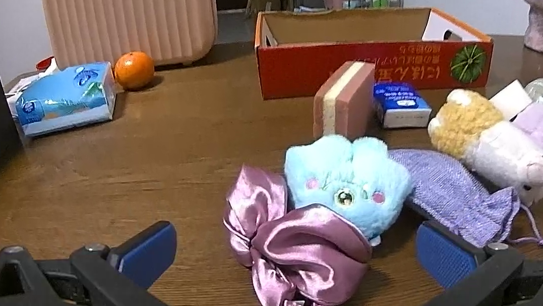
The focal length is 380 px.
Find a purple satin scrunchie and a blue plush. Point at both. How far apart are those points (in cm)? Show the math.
Purple satin scrunchie: pixel (299, 251), depth ≈ 20.3 cm
Blue plush: pixel (347, 180), depth ≈ 25.1 cm
Offset in the image plane ≈ 4.7 cm
Depth offset = 25.1 - 20.3 = 4.8 cm
Distance = √(offset in the image plane² + depth offset²) = √(4.7² + 4.8²) = 6.7 cm
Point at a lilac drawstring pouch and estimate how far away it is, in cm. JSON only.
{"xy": [454, 193], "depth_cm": 25.4}
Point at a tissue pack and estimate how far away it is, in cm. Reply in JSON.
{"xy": [65, 97], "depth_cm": 41.8}
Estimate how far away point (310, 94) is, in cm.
48.5
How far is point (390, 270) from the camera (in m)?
0.239
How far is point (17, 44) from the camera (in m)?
2.447
